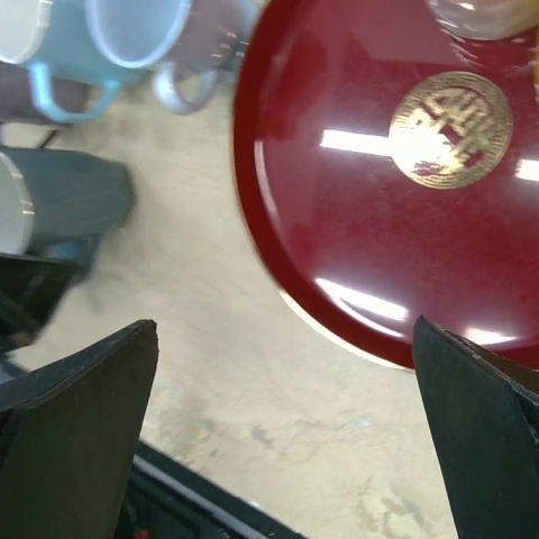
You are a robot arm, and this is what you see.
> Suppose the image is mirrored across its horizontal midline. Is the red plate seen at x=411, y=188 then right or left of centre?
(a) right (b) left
a
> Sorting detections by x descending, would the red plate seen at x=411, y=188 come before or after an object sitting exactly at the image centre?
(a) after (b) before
b
